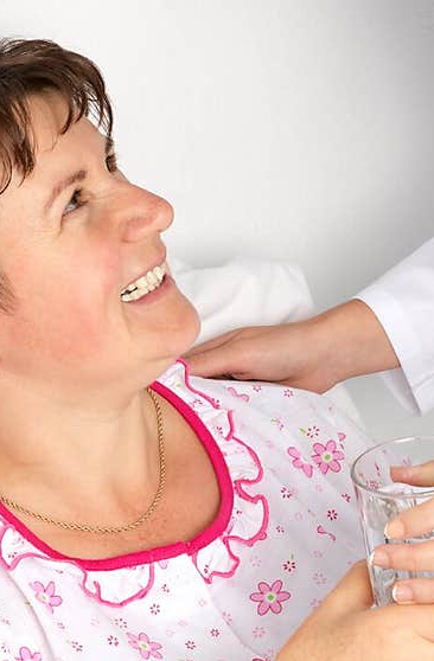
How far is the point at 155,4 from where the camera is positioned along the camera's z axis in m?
1.85

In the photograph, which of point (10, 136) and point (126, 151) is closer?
point (10, 136)

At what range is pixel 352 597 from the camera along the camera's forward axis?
127 centimetres

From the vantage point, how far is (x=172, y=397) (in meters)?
1.73

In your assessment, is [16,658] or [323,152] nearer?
[16,658]

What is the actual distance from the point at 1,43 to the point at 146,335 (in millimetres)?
332

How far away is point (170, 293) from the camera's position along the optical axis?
60.9 inches

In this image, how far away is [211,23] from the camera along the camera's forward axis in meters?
1.93

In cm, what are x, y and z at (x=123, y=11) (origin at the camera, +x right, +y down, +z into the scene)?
(-10, -36, 182)

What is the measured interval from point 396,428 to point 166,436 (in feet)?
2.36

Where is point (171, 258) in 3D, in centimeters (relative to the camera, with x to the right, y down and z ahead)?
(-5, -9, 195)

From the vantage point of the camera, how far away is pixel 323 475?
173 cm

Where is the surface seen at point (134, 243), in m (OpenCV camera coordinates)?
(-0.08, -0.08, 1.51)

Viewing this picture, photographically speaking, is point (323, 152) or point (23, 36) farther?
point (323, 152)

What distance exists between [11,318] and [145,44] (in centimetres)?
49

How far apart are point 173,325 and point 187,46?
0.52 meters

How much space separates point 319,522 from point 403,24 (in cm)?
81

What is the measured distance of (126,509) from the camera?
1603 mm

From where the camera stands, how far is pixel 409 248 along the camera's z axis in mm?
2335

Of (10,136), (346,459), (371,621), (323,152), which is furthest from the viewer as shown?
(323,152)

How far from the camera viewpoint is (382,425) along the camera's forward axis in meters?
2.33

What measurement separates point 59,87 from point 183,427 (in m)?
0.39

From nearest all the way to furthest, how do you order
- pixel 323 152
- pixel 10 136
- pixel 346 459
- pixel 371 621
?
pixel 371 621, pixel 10 136, pixel 346 459, pixel 323 152
